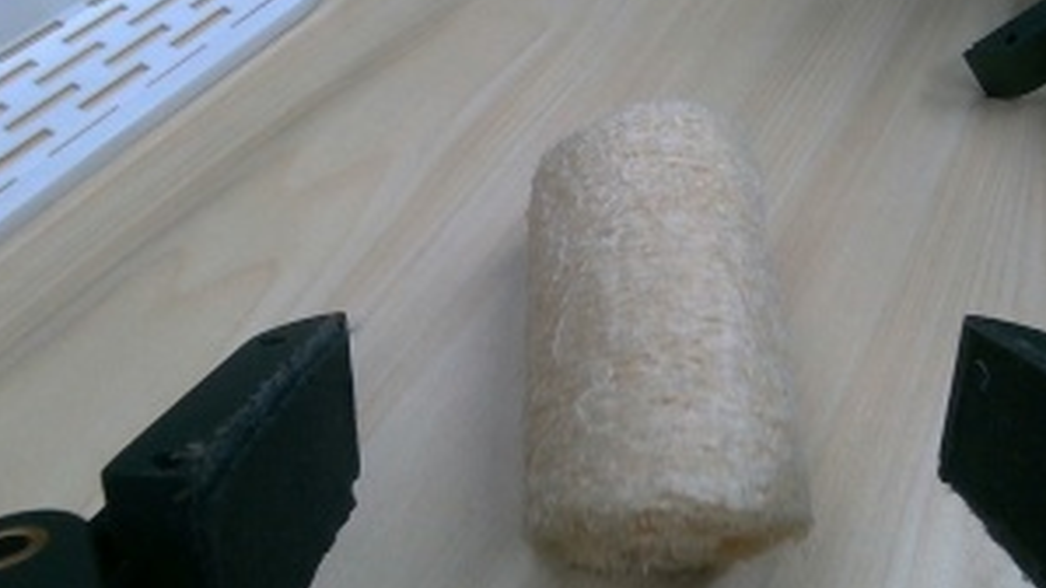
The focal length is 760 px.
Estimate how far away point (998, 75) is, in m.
0.212
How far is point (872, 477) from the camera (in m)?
0.158
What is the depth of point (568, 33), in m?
0.234
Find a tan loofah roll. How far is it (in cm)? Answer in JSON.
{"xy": [662, 474], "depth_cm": 10.7}
